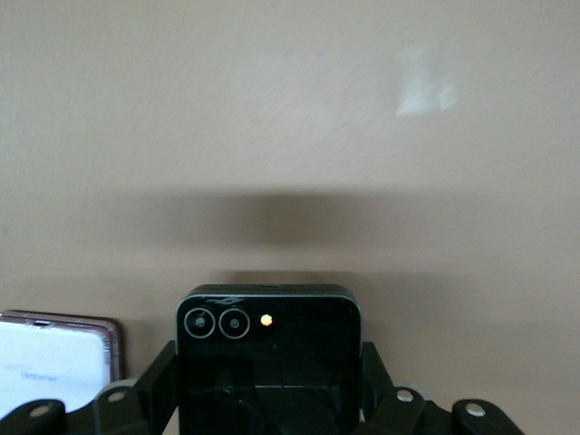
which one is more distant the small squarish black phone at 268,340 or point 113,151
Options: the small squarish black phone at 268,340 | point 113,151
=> point 113,151
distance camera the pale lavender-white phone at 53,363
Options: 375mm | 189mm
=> 189mm
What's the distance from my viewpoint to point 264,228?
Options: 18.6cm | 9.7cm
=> 18.6cm
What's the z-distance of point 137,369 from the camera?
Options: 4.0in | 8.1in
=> 8.1in
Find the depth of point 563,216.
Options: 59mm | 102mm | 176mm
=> 176mm
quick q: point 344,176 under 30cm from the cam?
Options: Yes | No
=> Yes
